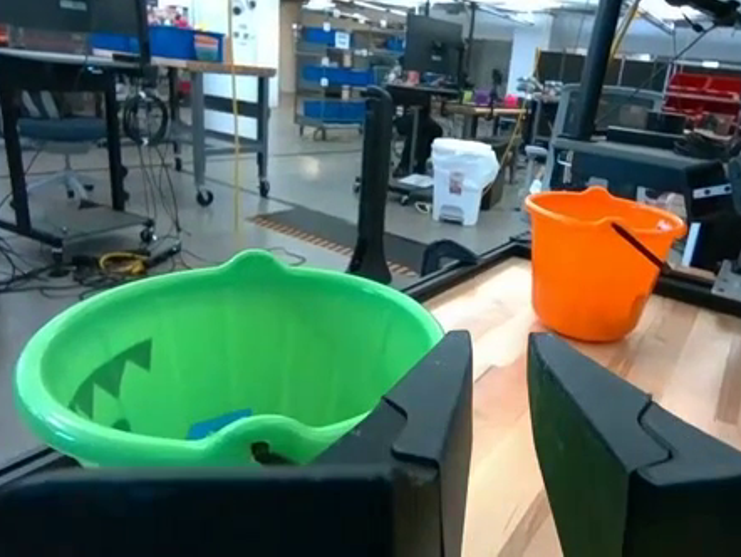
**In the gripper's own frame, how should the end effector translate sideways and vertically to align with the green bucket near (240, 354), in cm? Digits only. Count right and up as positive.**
(-12.4, -9.1)

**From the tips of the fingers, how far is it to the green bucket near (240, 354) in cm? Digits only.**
22.1

